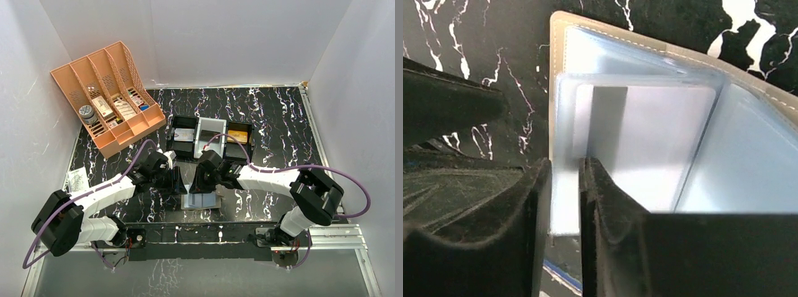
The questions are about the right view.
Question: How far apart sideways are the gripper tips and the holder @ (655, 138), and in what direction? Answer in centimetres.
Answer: right 3.9 cm

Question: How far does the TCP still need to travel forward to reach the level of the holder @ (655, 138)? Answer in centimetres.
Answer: 0.9 cm

